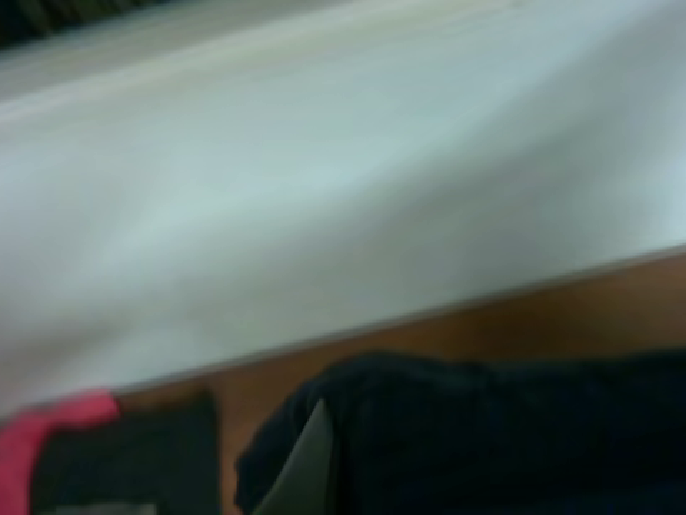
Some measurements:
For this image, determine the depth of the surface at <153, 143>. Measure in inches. Roughly 12.7 in from the viewpoint.
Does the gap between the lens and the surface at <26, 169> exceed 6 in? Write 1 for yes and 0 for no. 1
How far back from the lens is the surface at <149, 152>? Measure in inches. The depth is 12.8 in.
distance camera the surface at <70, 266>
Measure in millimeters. 402 mm or so.
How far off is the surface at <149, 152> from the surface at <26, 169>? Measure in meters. It's about 0.083 m.
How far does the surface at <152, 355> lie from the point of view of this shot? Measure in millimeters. The depth is 545 mm.
